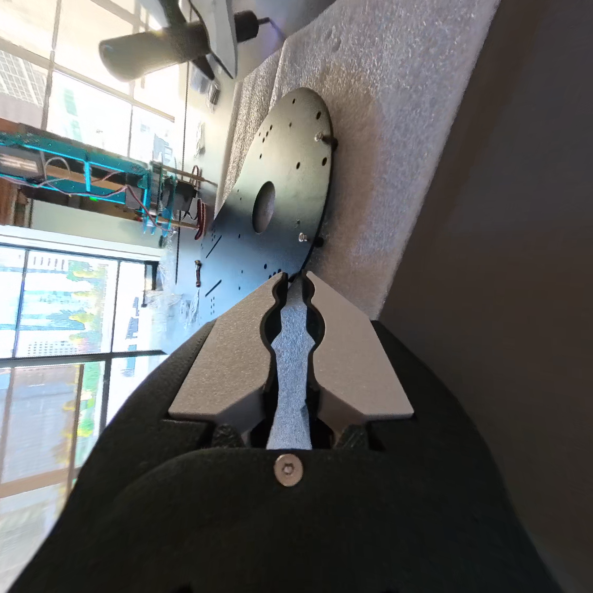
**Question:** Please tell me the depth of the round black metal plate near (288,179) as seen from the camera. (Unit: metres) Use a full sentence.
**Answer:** Seen from the camera, the round black metal plate near (288,179) lies at a depth of 0.167 meters.

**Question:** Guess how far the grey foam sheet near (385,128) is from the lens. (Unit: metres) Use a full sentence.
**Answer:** The grey foam sheet near (385,128) sits 0.116 meters from the camera.

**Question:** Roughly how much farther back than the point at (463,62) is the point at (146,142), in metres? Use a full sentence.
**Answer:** Measured from the camera, the point at (146,142) sits behind the point at (463,62) by 3.331 meters.

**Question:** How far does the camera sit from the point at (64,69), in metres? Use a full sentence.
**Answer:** From the lens, the point at (64,69) is about 2.940 meters away.

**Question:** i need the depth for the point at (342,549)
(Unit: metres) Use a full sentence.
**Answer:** The depth of the point at (342,549) is 0.041 meters.

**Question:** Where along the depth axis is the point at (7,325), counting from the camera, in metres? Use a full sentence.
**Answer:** In camera coordinates, the point at (7,325) has a depth of 2.517 meters.

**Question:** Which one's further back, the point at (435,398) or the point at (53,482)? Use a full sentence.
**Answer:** As for the point at (435,398) and the point at (53,482), the farther away is the point at (53,482).

